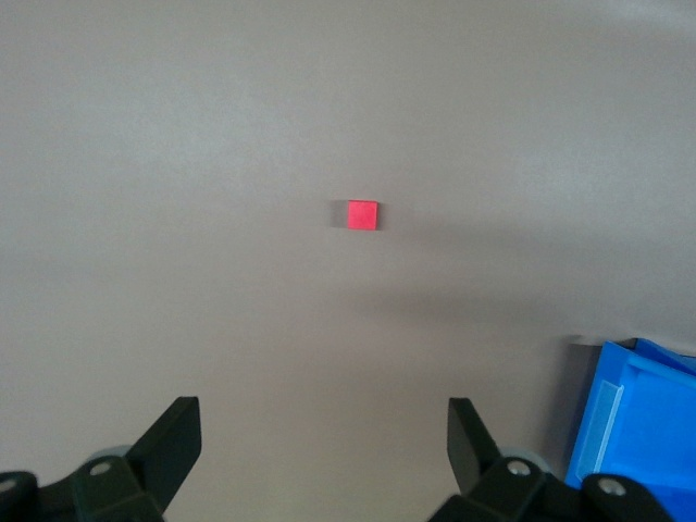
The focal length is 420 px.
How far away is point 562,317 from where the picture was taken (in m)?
0.577

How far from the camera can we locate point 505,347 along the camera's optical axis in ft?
1.923

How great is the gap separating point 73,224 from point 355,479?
0.536 meters

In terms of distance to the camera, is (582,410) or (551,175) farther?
(582,410)

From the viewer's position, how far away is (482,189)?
0.548m

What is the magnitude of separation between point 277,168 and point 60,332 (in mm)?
386

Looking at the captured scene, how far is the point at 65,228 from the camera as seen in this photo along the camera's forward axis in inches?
22.06

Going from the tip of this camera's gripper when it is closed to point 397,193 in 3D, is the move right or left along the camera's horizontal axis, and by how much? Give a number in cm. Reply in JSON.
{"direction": "right", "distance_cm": 7.0}

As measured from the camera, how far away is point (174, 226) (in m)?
0.559

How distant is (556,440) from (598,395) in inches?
4.29

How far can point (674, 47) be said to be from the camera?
512mm

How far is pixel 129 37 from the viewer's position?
20.27 inches

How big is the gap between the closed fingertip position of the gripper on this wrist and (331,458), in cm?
50.9

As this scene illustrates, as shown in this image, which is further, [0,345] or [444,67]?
[0,345]

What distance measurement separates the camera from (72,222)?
0.559 metres

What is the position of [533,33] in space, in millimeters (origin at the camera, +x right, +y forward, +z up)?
(222, 510, 284)

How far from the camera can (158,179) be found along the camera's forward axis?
1.796 ft

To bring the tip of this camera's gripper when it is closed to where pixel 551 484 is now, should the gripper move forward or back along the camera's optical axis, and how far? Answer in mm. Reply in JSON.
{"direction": "back", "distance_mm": 60}

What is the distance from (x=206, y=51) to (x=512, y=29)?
1.238ft

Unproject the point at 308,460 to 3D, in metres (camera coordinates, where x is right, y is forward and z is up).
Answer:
(-0.064, 0.622, -0.289)

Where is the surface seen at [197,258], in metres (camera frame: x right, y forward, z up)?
(-0.208, 0.567, 0.010)

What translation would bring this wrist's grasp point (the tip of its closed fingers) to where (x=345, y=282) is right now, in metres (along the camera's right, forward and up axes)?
(0.002, 0.408, 0.040)

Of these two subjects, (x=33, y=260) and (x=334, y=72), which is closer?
(x=334, y=72)

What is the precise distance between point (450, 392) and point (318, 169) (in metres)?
0.361

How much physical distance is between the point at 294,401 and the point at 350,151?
0.357m
